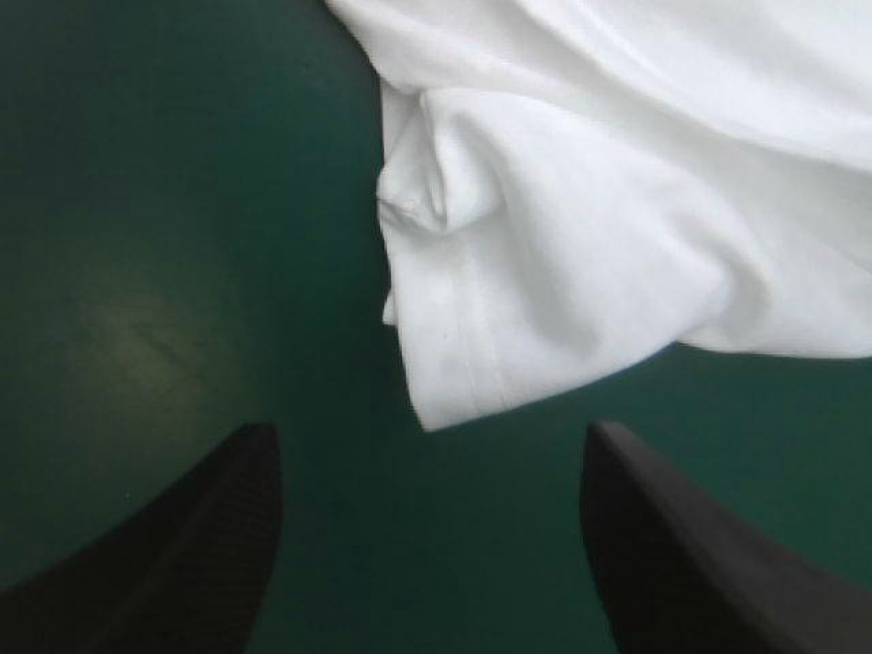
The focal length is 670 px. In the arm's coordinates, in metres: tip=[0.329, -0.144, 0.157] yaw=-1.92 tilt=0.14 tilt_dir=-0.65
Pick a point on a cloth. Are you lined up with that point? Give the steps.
Cloth: at (619, 177)
Where the gripper would land: (425, 355)
Error right in the picture ≈ 0.055 m
Error up in the picture ≈ 0.045 m
Picture right, in the arm's axes = (cos(yaw), sin(yaw)) = (cos(-1.92), sin(-1.92)) = (-0.342, -0.940)
Picture up, in the arm's axes = (-sin(yaw), cos(yaw)) = (0.940, -0.342)
Move = error right · picture right + error up · picture up = 0.055 · (-0.342, -0.940) + 0.045 · (0.940, -0.342) = (0.023, -0.067) m
Target = tip + move = (0.329, -0.144) + (0.023, -0.067) = (0.352, -0.211) m
Length of the move = √(0.023² + (-0.067)²) = 0.071 m
Lined up (within 0.02 m)? 0.071 ≥ 0.02, so no
